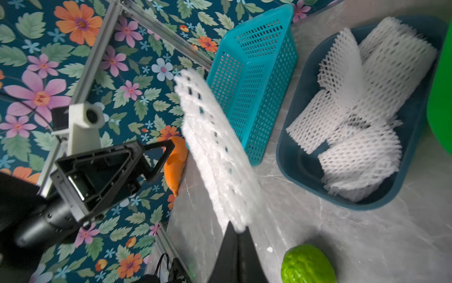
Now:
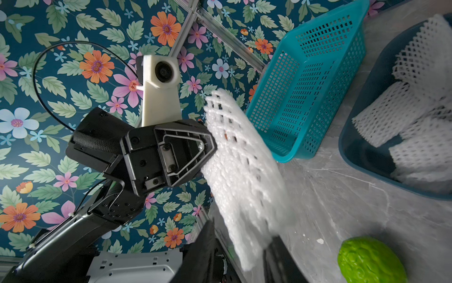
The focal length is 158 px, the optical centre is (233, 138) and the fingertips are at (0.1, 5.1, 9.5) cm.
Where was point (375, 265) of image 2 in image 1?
[309, 278]
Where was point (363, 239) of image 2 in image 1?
[301, 250]
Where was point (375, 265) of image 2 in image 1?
[310, 278]
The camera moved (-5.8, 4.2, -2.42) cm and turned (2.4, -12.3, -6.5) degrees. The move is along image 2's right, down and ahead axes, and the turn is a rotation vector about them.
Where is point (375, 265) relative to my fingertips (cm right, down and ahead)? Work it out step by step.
Same point in image 1: (309, 278)
Lens distortion: small
Without the rotation = (309, 278) rotated by (-2.4, 12.3, 6.5) degrees = (340, 322)
Shift in y = 322 - 265 = 57 px
Pixels from centre = 322 - 138 = 184 px
Depth = (focal length * move down - pixels from centre * move ahead) / shift = (158 * 4.2 - 184 * (-2.42)) / 57 = (663.6 - (-445.28)) / 57 = 1108.88 / 57 = 19.5 cm
Right of the camera ~ 17.5 cm
Down from the camera ~ 14.8 cm
From the fingertips = (right, down, depth) - fingertips = (17.5, 14.8, 19.5) - (0.1, 5.1, 9.5) = (17.4, 9.7, 10.0) cm
If I closed now, would that point be between the fingertips? no
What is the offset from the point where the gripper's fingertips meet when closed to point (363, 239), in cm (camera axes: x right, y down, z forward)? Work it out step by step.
Same point in image 1: (301, 250)
Lens distortion: small
Without the rotation = (301, 250) rotated by (-2.4, 12.3, 6.5) degrees = (333, 285)
Shift in y = 285 - 239 = 46 px
Pixels from centre = 285 - 138 = 147 px
Depth = (focal length * move down - pixels from centre * move ahead) / shift = (158 * 4.2 - 147 * (-2.42)) / 46 = (663.6 - (-355.74)) / 46 = 1019.34 / 46 = 22.2 cm
Right of the camera ~ 18.3 cm
Down from the camera ~ 13.3 cm
From the fingertips = (right, down, depth) - fingertips = (18.3, 13.3, 22.2) - (0.1, 5.1, 9.5) = (18.2, 8.2, 12.7) cm
If I closed now, would that point be between the fingertips? no
